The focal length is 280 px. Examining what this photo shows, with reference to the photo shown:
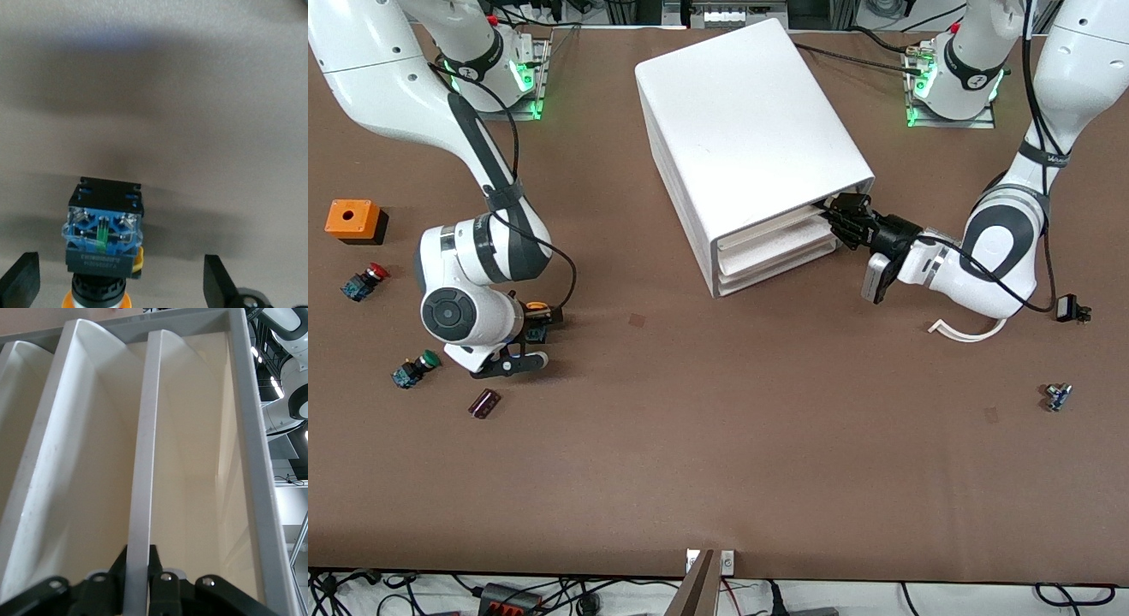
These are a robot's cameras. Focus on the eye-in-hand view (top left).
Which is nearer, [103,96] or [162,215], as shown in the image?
[103,96]

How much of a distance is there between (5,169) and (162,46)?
0.099m

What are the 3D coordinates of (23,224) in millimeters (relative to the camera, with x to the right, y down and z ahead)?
(-74, 40, 155)

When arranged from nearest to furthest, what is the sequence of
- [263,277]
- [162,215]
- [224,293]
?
1. [224,293]
2. [162,215]
3. [263,277]

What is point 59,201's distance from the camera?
0.151m

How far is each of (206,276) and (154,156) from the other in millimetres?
66

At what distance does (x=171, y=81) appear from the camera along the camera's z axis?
12.9 cm

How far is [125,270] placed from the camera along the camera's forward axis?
135mm

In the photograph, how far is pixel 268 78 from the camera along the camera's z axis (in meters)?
0.131

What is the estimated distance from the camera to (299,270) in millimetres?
177

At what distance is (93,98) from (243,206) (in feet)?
0.325

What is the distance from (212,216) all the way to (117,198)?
0.058 m

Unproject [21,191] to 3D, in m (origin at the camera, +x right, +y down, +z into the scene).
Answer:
(-0.071, 0.020, 0.147)

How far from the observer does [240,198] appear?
0.155 metres

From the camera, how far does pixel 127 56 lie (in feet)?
0.406

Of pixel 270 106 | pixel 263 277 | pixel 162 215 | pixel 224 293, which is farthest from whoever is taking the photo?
pixel 263 277

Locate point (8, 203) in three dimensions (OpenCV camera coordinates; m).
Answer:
(-0.080, 0.027, 0.149)

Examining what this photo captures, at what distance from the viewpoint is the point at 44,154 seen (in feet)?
0.457

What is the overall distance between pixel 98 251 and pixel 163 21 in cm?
10.7

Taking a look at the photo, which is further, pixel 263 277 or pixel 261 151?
pixel 263 277

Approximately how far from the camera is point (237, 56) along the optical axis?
126mm

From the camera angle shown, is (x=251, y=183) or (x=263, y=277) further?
(x=263, y=277)

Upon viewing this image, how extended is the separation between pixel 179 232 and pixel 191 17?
0.365ft
